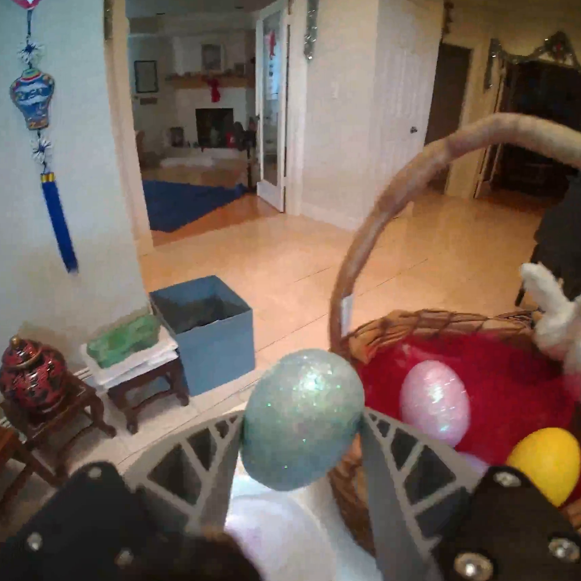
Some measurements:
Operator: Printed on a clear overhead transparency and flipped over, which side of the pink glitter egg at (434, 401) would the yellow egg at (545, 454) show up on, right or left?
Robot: left
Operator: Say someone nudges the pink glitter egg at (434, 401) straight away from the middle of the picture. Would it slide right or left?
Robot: right
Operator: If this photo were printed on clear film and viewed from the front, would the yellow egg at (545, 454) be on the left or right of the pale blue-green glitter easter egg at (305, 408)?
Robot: right
